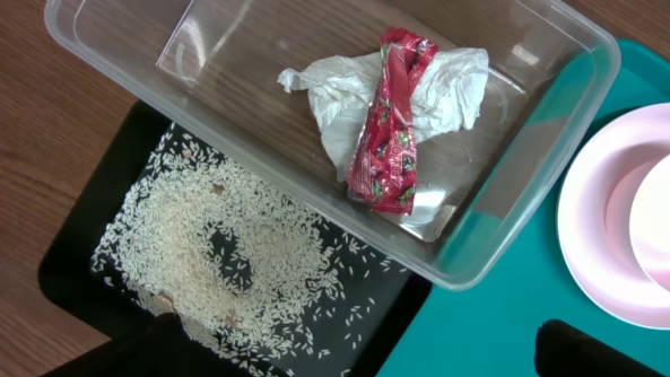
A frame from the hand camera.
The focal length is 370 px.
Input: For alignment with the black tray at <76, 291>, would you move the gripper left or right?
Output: left
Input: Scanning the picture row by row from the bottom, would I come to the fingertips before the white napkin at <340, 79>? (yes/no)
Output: yes
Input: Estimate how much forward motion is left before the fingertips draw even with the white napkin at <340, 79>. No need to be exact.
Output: 8 in
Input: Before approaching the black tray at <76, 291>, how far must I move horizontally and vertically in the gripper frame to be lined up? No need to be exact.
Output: left 10 in; down 5 in
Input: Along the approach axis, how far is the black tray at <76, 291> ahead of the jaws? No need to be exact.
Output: 7 in
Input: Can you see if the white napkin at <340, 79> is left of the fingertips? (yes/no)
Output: yes
